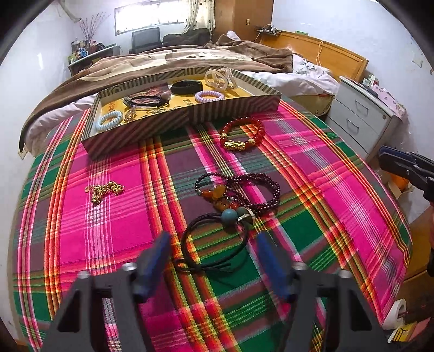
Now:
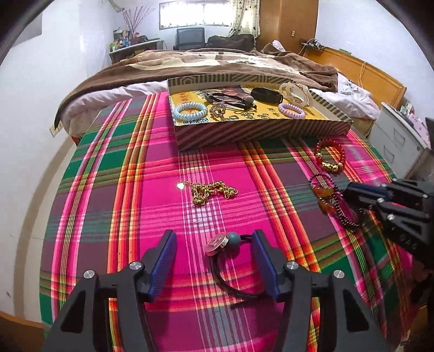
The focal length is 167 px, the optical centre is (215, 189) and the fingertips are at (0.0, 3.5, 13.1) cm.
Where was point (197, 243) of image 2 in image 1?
[91, 234]
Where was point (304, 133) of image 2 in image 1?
[214, 116]
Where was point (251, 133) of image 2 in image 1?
[147, 129]
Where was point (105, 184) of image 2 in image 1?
[44, 197]
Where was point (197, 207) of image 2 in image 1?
[95, 206]
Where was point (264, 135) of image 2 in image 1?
[165, 128]
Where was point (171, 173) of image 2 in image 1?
[83, 180]
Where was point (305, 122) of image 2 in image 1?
[207, 105]
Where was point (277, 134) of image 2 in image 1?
[179, 124]
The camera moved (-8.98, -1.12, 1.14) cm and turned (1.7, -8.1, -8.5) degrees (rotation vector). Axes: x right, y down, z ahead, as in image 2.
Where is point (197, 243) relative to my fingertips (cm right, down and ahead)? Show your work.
Match in image 1: (91, 234)
Lens distortion: too large to triangulate
Estimated depth ≈ 12.4 cm
Right of the camera ≈ -1.4 cm
Down from the camera ≈ 4.2 cm
From the fingertips = (right, down, depth) − fingertips = (-1.4, 4.2, 12.4) − (0.0, 3.5, 13.1) = (-1.4, 0.7, -0.7) cm
Between the fingers? yes
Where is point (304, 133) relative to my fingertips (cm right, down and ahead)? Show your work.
Match in image 1: (214, 116)
Lens distortion: too large to triangulate
Estimated depth ≈ 21.6 cm
Right of the camera ≈ 13.5 cm
Down from the camera ≈ -8.4 cm
From the fingertips = (right, down, depth) − fingertips = (13.5, -8.4, 21.6) − (0.0, 3.5, 13.1) = (13.5, -11.9, 8.5) cm
Between the fingers? no
